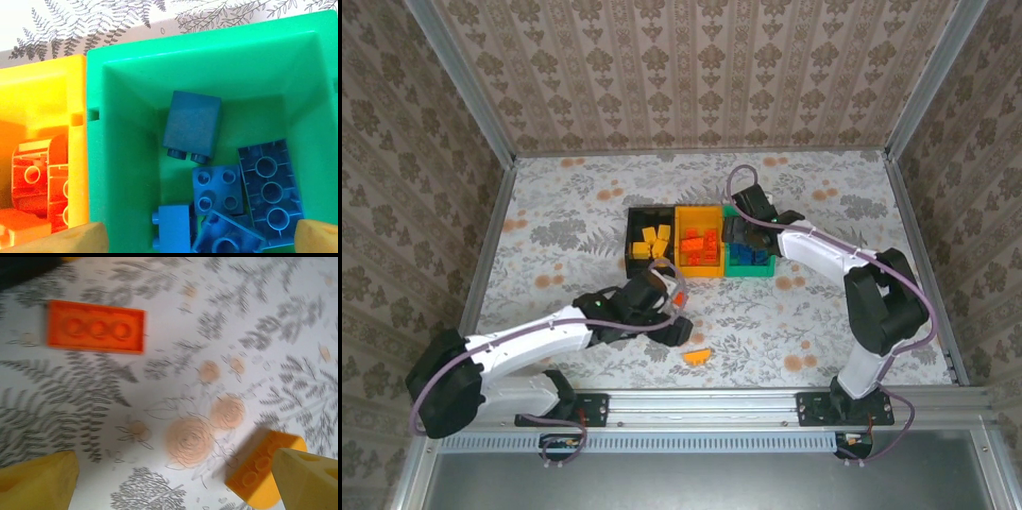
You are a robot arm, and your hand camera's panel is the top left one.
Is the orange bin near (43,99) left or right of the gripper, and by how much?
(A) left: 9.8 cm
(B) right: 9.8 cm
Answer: (A)
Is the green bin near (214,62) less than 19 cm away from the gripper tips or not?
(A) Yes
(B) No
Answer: (A)
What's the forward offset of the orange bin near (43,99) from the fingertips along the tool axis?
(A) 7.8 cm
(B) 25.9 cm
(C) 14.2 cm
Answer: (A)
